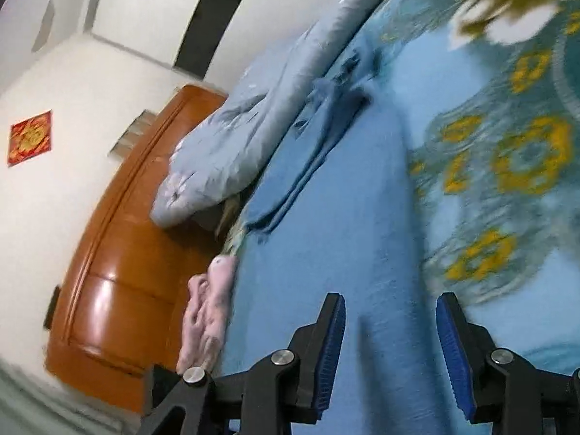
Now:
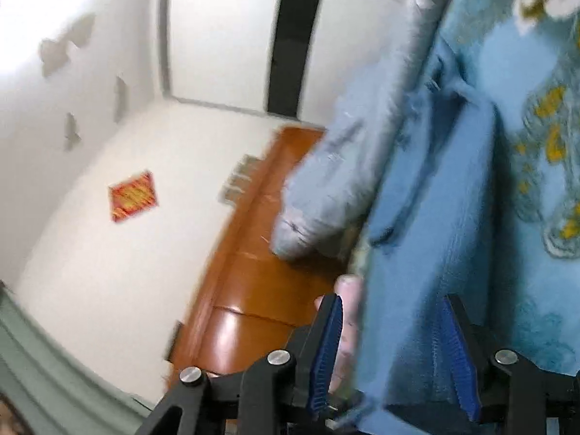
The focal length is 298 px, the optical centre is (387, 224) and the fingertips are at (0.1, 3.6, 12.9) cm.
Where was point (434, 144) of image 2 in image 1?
[328, 137]
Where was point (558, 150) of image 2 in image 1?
[456, 183]
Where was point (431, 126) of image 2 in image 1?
[329, 117]
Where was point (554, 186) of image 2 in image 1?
[444, 219]
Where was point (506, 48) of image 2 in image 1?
[429, 58]
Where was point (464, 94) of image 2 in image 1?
[369, 94]
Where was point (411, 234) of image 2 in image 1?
[287, 228]
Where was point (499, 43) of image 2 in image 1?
[423, 51]
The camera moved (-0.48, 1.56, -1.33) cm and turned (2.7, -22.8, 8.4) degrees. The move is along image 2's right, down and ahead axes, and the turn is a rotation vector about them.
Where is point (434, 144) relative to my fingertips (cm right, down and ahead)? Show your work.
Same point in image 1: (328, 137)
Lens distortion: small
With the camera's turn undone = (328, 137) rotated by (-2.7, 22.8, -8.4) degrees = (437, 153)
Disparity in y = 153 - 144 = 9 px, too small to triangulate
Estimated depth ≈ 33.4 cm
Right of the camera ≈ 5.5 cm
Down from the camera ≈ -9.3 cm
Offset = (right, down, depth) - fingertips = (5.5, -9.3, 33.4) - (0.1, 3.6, 12.9) = (5.4, -12.9, 20.5) cm
Is that point where the fingertips would close? no
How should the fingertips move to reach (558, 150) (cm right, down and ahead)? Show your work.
Same point in image 1: (456, 183)
Lens distortion: too large to triangulate
Estimated depth ≈ 13.2 cm
Right of the camera ≈ 8.8 cm
Down from the camera ≈ -3.8 cm
Offset = (right, down, depth) - fingertips = (8.8, -3.8, 13.2) - (0.1, 3.6, 12.9) = (8.7, -7.4, 0.3) cm
Is that point where the fingertips would close? no
